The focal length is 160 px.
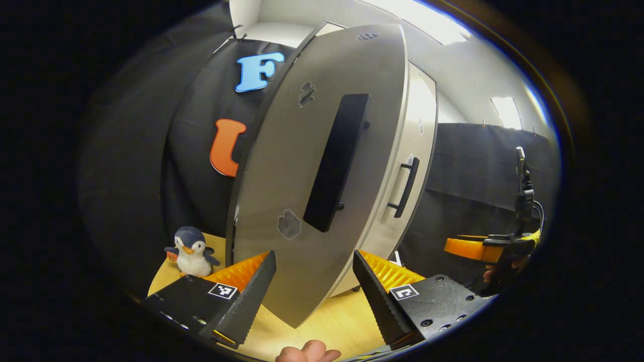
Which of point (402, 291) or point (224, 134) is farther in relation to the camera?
point (224, 134)

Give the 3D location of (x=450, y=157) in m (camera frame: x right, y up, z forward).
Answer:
(1.074, 0.247, 1.005)

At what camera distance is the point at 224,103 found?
26.79 inches

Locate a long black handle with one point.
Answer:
(334, 163)

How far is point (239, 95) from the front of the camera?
0.705 metres

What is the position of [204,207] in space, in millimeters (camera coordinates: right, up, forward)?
(-695, -167, 768)

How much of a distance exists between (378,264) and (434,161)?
1428mm

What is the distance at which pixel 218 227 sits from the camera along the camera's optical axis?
829mm

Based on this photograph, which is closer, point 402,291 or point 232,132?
point 402,291

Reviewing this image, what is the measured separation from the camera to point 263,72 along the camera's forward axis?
0.714 m

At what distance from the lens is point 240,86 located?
691 millimetres

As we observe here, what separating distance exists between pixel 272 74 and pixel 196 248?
106.1 centimetres

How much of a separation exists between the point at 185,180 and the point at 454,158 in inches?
74.45

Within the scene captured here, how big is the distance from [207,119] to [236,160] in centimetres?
33.0

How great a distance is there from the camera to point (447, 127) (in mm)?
1031

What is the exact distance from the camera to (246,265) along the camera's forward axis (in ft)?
0.358

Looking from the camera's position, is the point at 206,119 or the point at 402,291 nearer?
the point at 402,291

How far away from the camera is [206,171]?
2.393 ft

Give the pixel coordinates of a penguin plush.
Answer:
(191, 249)
